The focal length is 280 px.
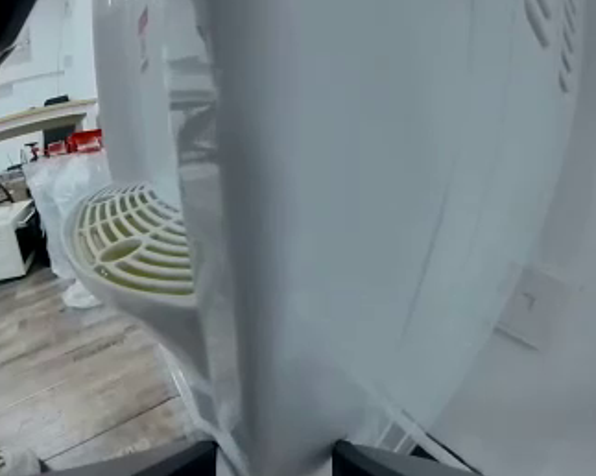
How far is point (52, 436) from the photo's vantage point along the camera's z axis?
1.080 feet

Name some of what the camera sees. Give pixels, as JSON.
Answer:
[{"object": "drip tray", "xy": [133, 242]}]

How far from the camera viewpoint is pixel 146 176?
22.1 cm

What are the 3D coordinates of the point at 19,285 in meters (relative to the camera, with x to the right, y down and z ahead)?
(-1.136, 0.121, 0.825)

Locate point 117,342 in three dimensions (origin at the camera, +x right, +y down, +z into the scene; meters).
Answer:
(-0.472, 0.252, 0.602)

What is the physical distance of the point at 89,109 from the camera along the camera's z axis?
142.8 cm

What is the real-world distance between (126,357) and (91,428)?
0.206 m

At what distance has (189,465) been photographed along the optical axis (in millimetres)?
59

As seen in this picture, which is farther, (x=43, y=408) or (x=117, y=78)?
(x=43, y=408)

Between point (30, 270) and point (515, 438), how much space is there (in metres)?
1.642

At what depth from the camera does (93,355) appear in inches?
21.58

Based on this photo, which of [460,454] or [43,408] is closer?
[460,454]

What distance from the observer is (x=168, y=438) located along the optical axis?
37.9cm

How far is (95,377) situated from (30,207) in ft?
3.626

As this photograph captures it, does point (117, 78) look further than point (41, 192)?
No

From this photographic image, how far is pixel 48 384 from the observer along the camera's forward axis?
43.9 centimetres

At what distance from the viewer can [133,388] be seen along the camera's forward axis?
0.476 meters

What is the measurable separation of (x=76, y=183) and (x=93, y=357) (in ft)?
1.616
